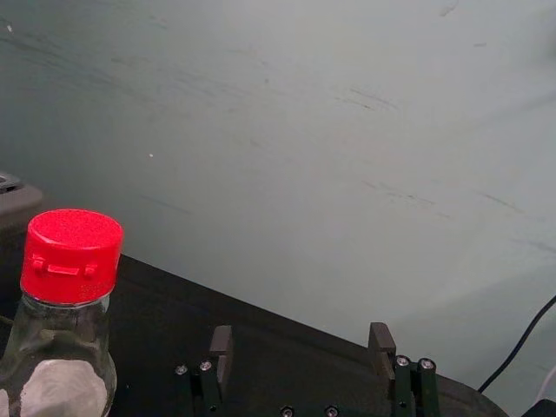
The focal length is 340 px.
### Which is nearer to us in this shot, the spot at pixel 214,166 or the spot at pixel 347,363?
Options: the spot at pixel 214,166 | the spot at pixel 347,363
the spot at pixel 347,363

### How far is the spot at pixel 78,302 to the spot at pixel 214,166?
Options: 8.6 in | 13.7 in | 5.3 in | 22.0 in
22.0 in

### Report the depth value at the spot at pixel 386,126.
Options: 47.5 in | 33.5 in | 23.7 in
23.7 in

